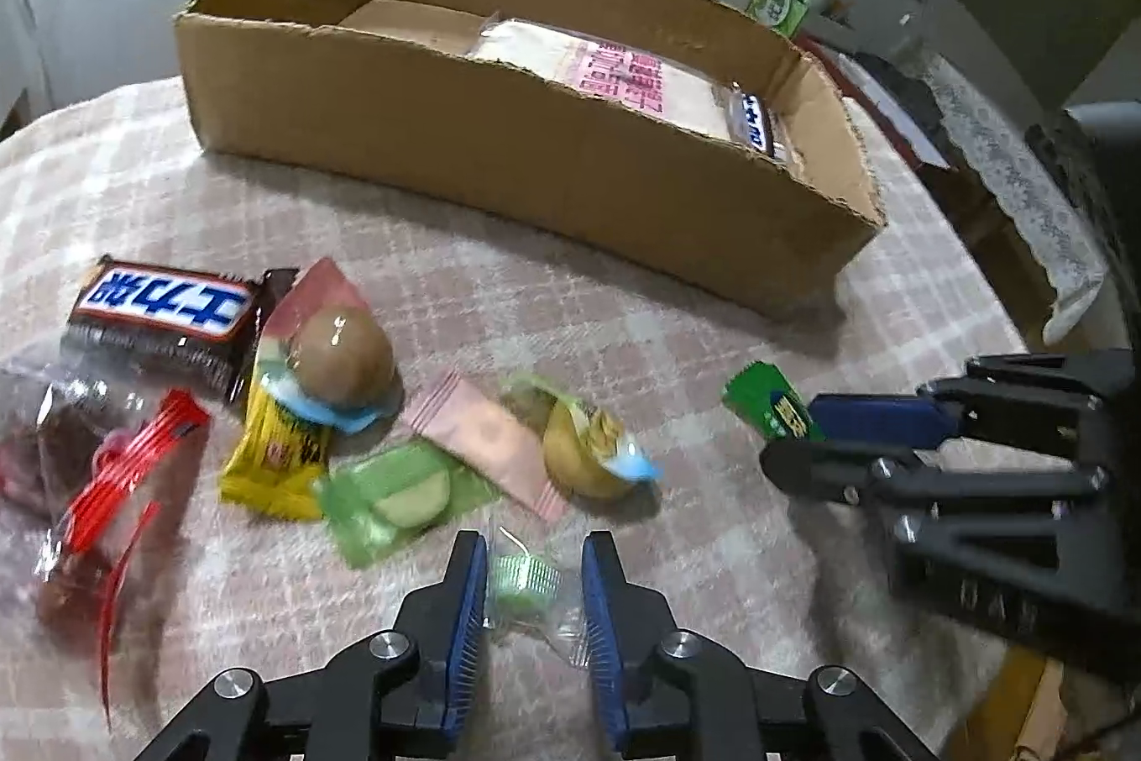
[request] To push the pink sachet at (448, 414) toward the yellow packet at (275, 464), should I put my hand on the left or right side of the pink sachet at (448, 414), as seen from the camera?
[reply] right
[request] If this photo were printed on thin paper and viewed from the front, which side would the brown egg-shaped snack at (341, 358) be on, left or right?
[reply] left
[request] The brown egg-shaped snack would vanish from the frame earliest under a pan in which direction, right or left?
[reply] right
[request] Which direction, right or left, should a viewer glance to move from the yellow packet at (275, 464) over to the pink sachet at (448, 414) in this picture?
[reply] right
